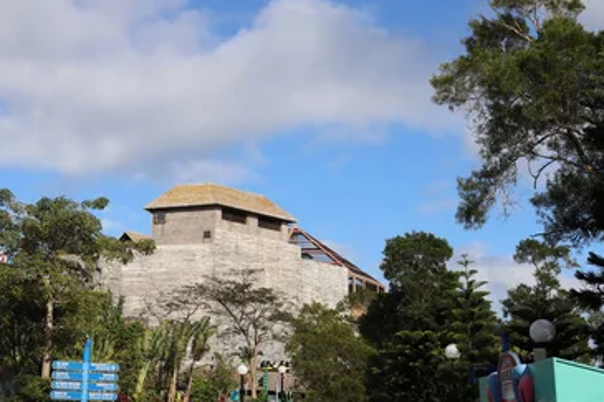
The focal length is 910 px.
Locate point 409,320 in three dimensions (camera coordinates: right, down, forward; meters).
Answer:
(4.72, 5.24, 40.39)

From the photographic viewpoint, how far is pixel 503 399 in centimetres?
1469

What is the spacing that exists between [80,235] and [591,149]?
69.0 ft

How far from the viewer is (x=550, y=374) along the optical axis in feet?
41.8

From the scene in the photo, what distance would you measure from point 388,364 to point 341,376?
23.2 ft

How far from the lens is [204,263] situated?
74.2m

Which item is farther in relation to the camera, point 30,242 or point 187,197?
point 187,197

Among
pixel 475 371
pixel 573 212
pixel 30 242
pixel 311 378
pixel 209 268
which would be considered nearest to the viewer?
pixel 475 371

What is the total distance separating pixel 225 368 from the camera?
58.4m

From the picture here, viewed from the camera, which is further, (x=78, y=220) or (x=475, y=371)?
(x=78, y=220)

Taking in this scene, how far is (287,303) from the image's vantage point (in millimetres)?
69234

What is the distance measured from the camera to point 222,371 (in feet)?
187

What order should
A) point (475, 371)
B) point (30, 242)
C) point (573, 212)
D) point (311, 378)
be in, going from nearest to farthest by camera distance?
1. point (475, 371)
2. point (573, 212)
3. point (30, 242)
4. point (311, 378)

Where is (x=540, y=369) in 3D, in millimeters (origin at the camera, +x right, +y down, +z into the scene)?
(3400, 2407, 13196)

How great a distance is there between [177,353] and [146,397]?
4187 mm

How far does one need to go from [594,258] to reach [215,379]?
3660cm

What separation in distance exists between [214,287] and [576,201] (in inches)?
1562

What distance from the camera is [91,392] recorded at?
65.8 feet

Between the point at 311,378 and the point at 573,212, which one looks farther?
the point at 311,378

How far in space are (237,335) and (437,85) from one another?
135ft

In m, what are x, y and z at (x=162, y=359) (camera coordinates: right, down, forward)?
(-7.98, 9.10, 52.19)

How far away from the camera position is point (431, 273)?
135 feet

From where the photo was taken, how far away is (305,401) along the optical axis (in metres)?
45.0
